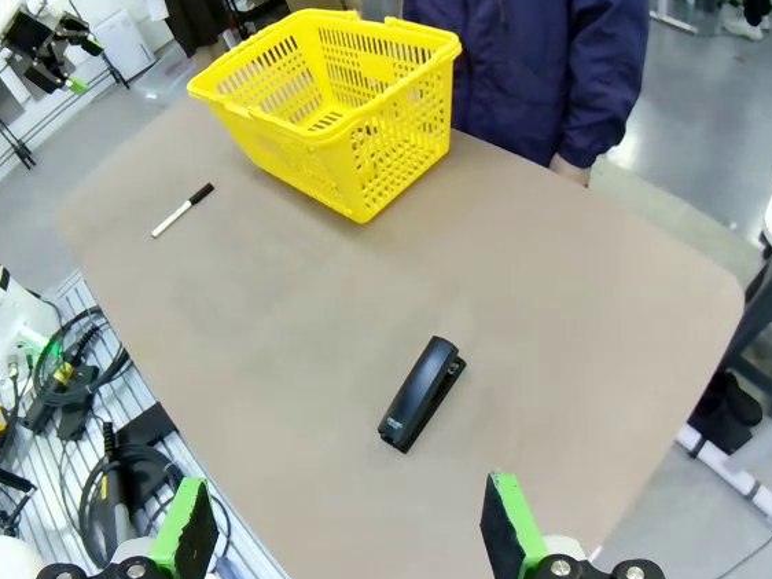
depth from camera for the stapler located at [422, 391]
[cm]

Roughly 48.0 centimeters

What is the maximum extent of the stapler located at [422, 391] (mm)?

Roughly 119 millimeters

